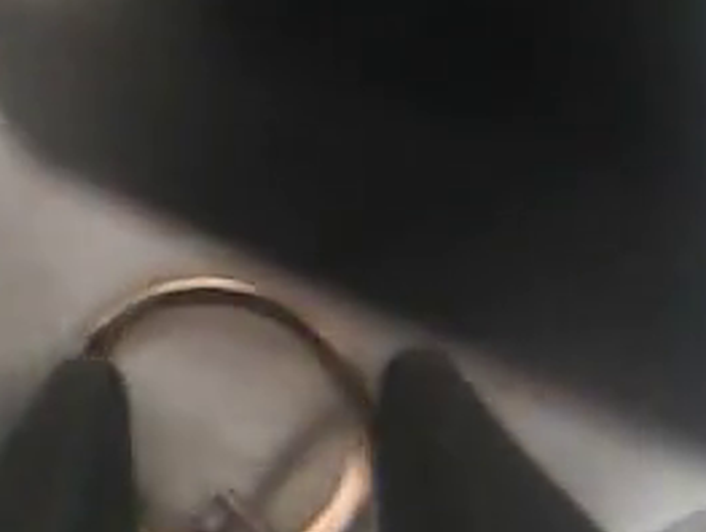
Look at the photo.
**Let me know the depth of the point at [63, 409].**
0.105m

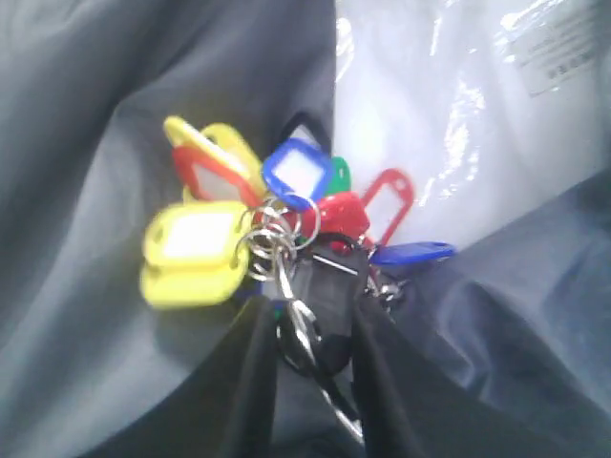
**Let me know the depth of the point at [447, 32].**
0.230m

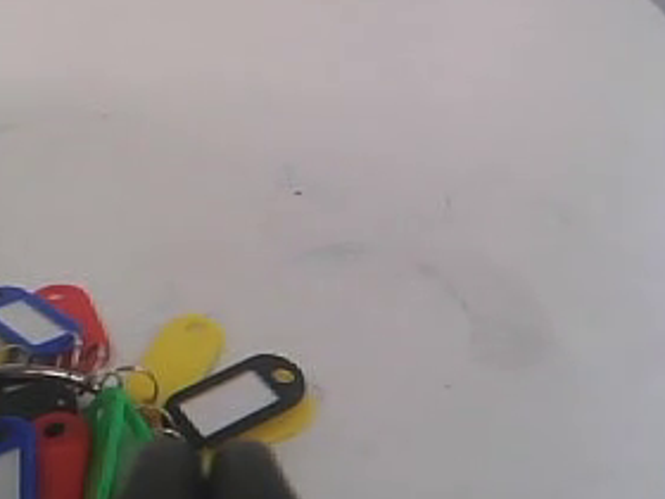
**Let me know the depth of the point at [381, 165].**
0.483m

